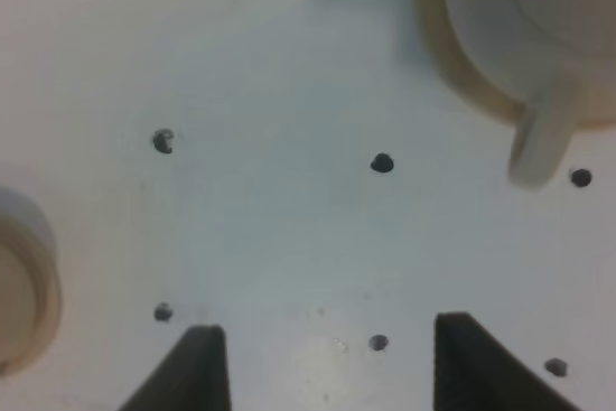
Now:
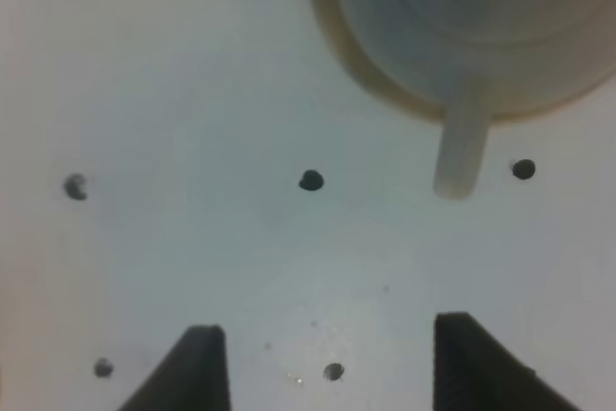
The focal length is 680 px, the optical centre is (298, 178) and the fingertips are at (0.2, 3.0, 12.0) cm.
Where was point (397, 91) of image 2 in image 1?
[481, 88]
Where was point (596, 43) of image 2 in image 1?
out of view
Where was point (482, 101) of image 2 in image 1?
[572, 101]
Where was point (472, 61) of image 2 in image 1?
[568, 64]
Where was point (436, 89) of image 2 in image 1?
[529, 86]
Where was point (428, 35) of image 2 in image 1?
[531, 36]
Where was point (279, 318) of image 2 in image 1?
[334, 287]
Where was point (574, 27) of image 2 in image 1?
out of view
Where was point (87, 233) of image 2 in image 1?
[167, 185]
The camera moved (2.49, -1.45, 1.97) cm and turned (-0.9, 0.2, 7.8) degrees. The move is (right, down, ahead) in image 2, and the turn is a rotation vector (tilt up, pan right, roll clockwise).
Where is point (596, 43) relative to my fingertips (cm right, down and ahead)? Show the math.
Same point in image 1: out of view, so can't triangulate
Depth ≈ 15.6 cm
Right of the camera = (x - centre x) · depth / focal length = (596 - 298) · 15.6 / 680 = 6.8 cm
Down from the camera = (y - centre y) · depth / focal length = (43 - 178) · 15.6 / 680 = -3.1 cm
From the fingertips = (right, down, depth) - fingertips = (6.8, -3.1, 15.6) - (0.2, 3.0, 12.0) = (6.6, -6.1, 3.6) cm
Would closing now pinch that exact spot? no
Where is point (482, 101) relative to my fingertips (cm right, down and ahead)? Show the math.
Same point in image 1: (572, 101)
Lens distortion: small
With the camera's turn undone = (572, 101) rotated by (0.9, -0.2, -7.8) degrees = (556, 54)
Parallax in x = 556 - 482 = 74 px
Pixels from centre = 556 - 298 = 258 px
Depth = (focal length · move right - pixels from centre · move ahead) / parallax = (680 · 2.49 - 258 · 1.97) / 74 = (1693.2 - 508.26) / 74 = 1184.94 / 74 = 16.0 cm
Right of the camera = (x - centre x) · depth / focal length = (482 - 298) · 16.0 / 680 = 4.3 cm
Down from the camera = (y - centre y) · depth / focal length = (101 - 178) · 16.0 / 680 = -1.8 cm
From the fingertips = (right, down, depth) - fingertips = (4.3, -1.8, 16.0) - (0.2, 3.0, 12.0) = (4.1, -4.8, 4.0) cm
Would closing now pinch that exact spot? no
